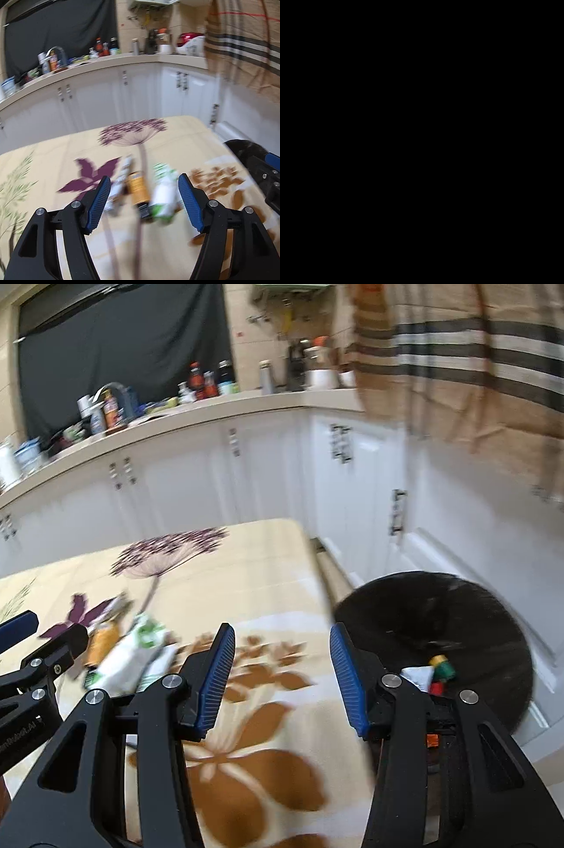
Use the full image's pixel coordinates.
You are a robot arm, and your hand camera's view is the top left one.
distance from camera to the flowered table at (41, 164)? 0.251 m.
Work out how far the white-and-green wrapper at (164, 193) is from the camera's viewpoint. 0.156 m.
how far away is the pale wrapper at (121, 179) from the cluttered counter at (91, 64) 0.897 m.
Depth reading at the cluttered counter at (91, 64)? 0.782 m.
